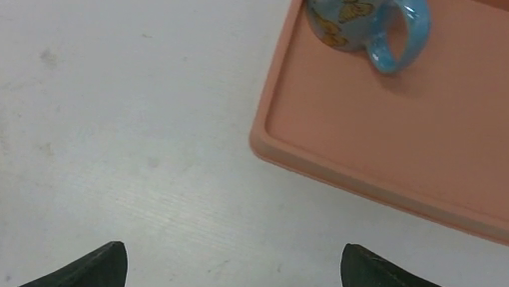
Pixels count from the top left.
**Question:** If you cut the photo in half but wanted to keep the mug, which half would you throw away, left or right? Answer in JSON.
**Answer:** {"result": "left"}

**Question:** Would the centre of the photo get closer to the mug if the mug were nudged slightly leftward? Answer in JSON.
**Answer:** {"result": "yes"}

